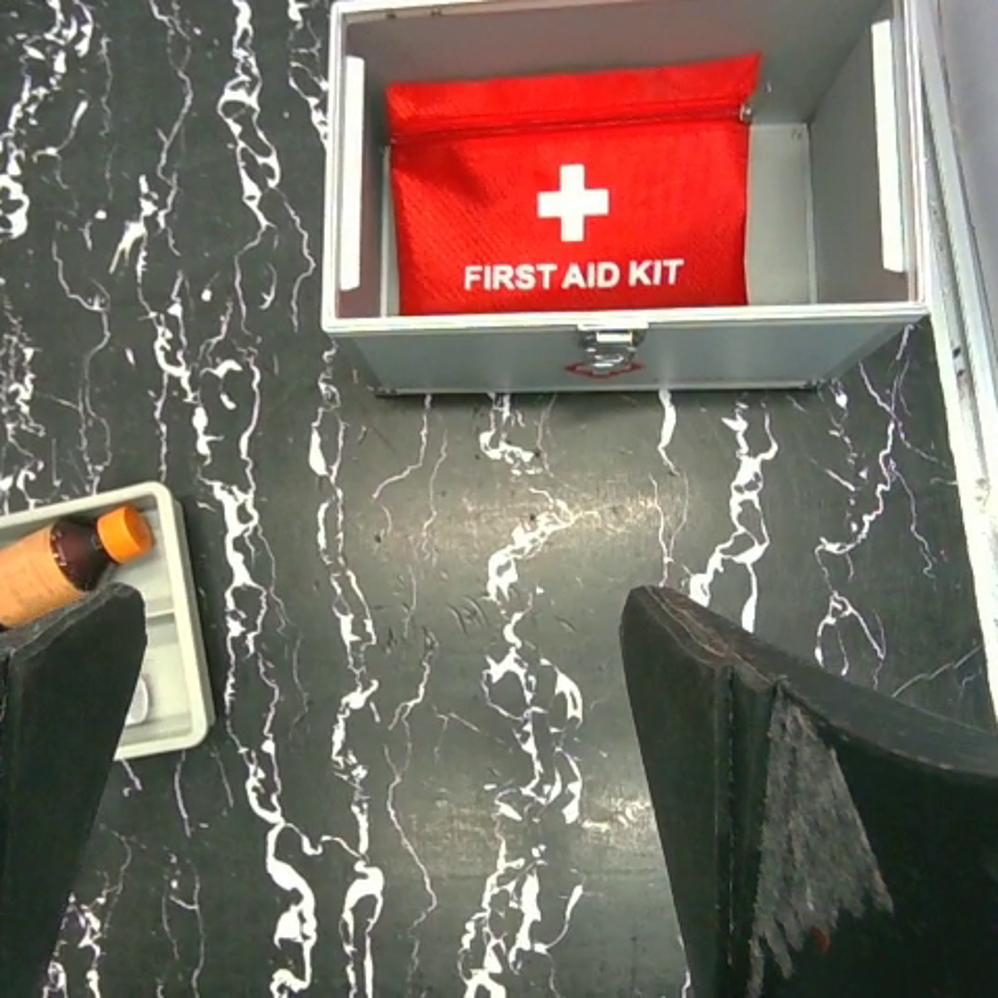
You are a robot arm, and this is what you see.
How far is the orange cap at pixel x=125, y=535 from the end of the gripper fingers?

333 mm

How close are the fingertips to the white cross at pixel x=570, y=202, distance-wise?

332 mm

